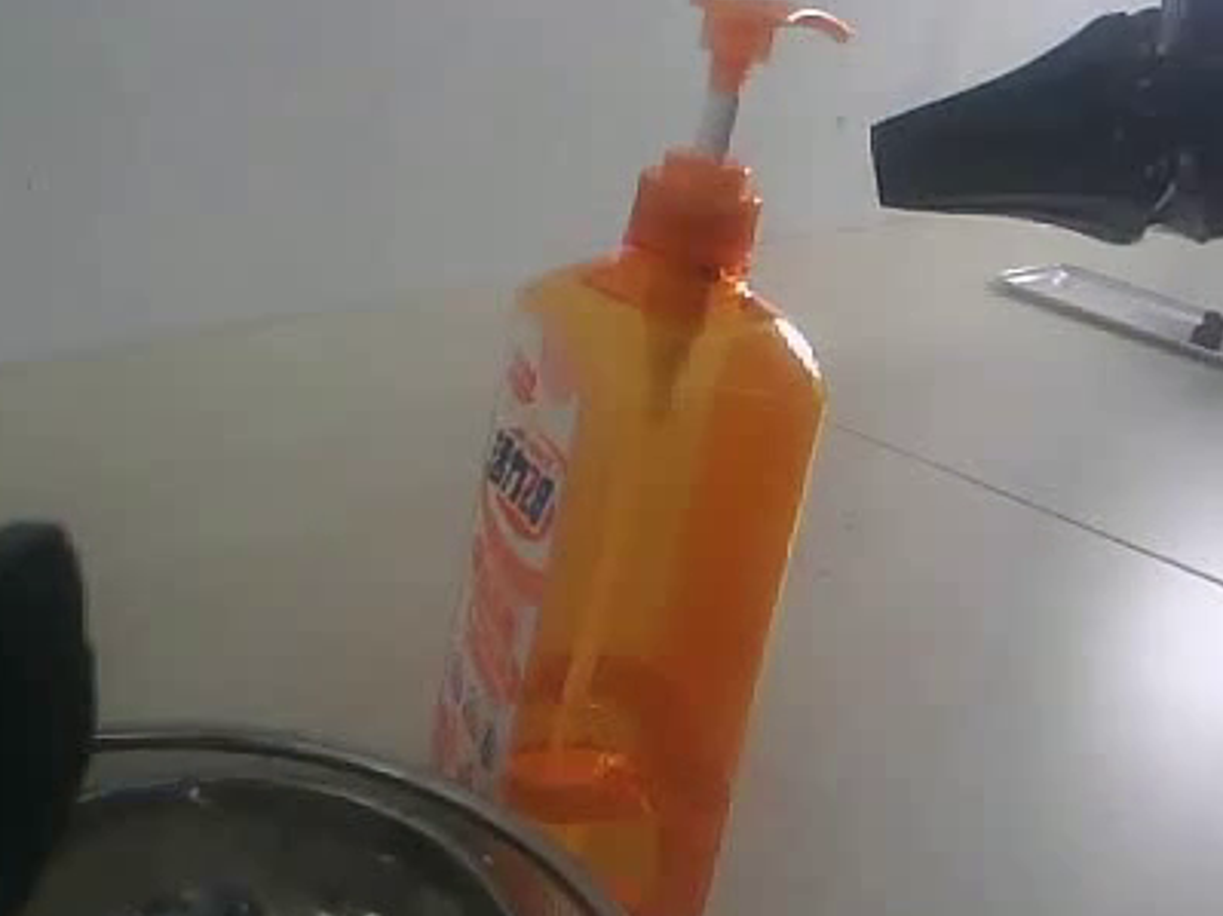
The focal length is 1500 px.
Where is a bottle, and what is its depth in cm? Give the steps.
Pixel: (660, 405)
Opposite edges: (490, 434), (800, 496)
Size in the image = √((800 − 490)² + (496 − 434)²) = 316 px
True size ≈ 8.1 cm
Depth = focal length × true size ÷ size in the image = 1500 × 8.1 ÷ 316 = 38.4 cm
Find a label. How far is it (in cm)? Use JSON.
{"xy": [531, 439], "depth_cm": 37.1}
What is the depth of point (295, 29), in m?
0.84
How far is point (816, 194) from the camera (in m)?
1.38
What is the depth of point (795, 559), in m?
0.73
